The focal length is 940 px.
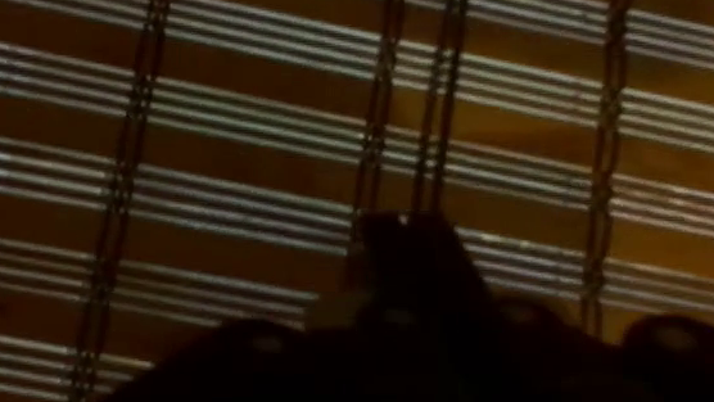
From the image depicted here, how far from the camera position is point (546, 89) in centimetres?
21.1

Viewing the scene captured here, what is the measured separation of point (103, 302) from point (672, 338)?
0.346 feet

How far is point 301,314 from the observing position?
0.19m

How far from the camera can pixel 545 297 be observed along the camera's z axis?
0.671ft

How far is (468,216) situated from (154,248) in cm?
6.6

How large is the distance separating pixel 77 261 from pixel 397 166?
69mm

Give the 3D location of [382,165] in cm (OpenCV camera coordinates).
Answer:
(0.5, -0.8, 20.0)

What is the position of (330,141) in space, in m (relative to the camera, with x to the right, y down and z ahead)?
(-0.006, -0.012, 0.198)

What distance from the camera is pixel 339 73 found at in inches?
7.90

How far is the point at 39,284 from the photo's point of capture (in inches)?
7.07

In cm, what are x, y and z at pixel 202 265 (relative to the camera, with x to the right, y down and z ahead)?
(-3.1, 1.3, 18.8)

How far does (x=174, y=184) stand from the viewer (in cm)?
18.9

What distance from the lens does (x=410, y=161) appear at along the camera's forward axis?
202 millimetres

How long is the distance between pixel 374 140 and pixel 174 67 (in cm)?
4.5

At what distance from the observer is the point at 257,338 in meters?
0.12

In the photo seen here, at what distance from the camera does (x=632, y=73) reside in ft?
0.71

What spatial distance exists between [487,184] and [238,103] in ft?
0.18

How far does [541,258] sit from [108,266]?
0.296 feet
